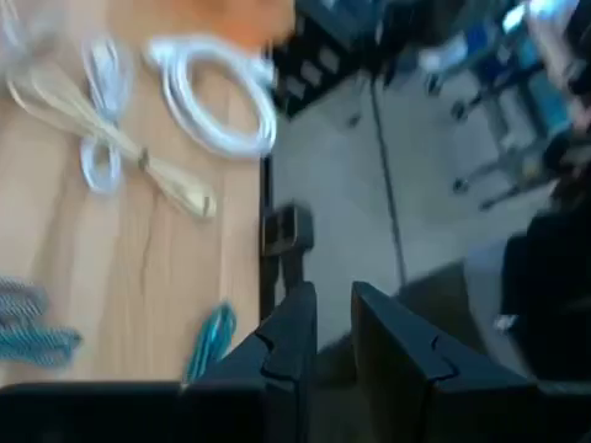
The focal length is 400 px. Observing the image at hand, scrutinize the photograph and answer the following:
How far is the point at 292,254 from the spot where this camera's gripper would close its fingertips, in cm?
26.0

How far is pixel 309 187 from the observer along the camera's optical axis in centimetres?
196.0

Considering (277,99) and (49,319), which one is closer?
(49,319)

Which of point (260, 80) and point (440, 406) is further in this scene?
point (260, 80)

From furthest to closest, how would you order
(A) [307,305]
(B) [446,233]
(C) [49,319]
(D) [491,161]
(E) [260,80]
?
(D) [491,161] > (B) [446,233] > (E) [260,80] > (C) [49,319] > (A) [307,305]

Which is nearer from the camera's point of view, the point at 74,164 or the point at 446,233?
the point at 74,164

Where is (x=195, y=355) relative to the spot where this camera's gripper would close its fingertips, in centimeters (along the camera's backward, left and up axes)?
(-19.5, 8.7, -8.2)

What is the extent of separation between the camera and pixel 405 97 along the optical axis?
3.300 meters

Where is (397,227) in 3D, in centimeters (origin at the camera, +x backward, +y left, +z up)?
(-241.4, -61.3, -3.4)

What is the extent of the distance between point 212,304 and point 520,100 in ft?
13.327

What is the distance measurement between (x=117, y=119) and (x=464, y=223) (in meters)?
3.233

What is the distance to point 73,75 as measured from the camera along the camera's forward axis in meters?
0.319

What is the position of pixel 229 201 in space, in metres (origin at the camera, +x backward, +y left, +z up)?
(-0.390, 0.064, 0.020)

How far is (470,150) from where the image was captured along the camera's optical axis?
3.747m

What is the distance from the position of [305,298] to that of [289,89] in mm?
730

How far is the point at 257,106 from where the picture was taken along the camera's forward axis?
0.467 metres

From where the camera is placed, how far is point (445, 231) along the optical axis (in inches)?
112.45

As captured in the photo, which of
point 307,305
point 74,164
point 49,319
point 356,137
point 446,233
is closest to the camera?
point 307,305

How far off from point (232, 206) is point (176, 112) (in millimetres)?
103

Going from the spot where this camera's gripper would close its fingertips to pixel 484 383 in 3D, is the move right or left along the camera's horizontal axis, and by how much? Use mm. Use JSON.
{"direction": "right", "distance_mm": 17}

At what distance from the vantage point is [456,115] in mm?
3938

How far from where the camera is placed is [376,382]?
83 millimetres

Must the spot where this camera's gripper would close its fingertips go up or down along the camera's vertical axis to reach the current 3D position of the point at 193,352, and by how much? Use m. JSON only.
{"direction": "down", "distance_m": 0.081}

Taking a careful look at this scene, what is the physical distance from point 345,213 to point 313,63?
1.404m

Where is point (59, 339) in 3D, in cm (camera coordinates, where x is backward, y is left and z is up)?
(-24.1, 14.4, -7.2)

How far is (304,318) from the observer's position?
82 millimetres

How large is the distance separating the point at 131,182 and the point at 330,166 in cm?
188.1
